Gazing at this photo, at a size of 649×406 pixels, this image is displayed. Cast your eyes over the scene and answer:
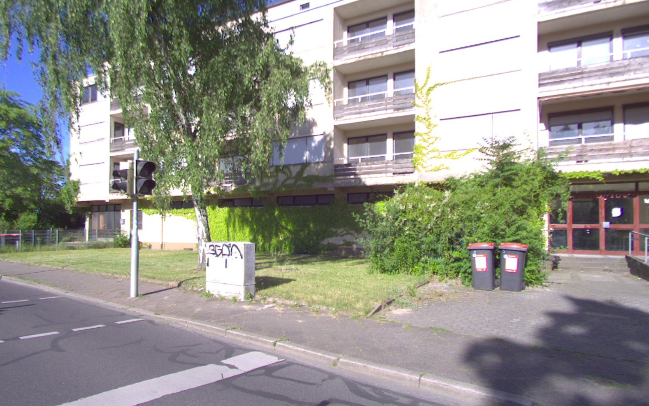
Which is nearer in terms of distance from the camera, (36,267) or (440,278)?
(440,278)

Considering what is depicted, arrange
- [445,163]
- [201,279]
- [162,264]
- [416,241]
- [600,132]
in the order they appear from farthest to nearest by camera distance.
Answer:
1. [600,132]
2. [445,163]
3. [162,264]
4. [416,241]
5. [201,279]

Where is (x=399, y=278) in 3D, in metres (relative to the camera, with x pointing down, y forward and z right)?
(1.95, 10.93, 1.95)

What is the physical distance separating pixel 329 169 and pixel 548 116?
9174 mm

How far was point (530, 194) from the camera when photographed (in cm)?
1043

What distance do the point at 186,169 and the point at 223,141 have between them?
1.27 m

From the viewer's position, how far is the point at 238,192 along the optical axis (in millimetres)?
22034

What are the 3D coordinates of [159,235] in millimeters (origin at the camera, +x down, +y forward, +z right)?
(2066, 26438, -10998)

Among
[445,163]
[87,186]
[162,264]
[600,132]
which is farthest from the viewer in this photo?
[87,186]

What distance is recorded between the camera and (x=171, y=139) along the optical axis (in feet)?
36.3

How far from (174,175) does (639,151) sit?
52.7 ft

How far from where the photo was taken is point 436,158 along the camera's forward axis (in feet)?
57.9

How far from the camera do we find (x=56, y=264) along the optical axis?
15953mm

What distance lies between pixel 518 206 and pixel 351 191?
34.3ft

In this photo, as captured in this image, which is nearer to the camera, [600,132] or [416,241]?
[416,241]

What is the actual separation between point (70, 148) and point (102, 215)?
5333 millimetres

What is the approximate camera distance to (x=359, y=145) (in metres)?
23.1

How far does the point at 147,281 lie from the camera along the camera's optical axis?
10.8 m

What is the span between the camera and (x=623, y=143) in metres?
15.0

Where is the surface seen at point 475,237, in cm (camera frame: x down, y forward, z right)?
(89, 1110, 394)

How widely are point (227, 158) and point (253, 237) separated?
1201 cm

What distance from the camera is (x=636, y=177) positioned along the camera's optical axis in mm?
15836

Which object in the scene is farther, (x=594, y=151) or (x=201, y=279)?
(x=594, y=151)
